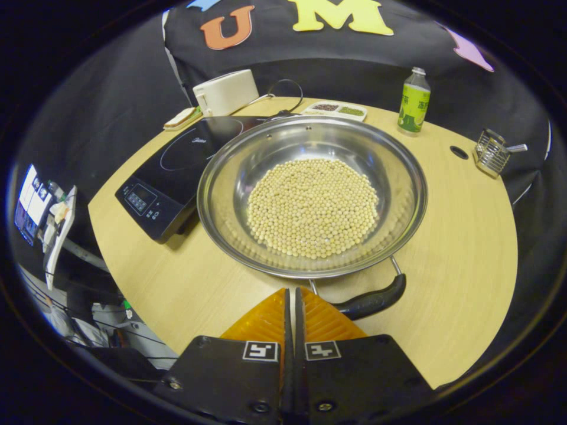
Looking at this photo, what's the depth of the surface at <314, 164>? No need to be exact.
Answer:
29 cm
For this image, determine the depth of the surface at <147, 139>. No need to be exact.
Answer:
71 cm
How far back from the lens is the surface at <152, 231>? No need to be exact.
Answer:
23 cm
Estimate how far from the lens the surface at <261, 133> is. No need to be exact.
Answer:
28 cm
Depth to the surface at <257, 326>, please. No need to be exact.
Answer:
9 cm
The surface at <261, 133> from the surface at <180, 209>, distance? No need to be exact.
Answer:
18 cm
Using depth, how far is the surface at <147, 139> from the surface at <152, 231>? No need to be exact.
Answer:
83 cm
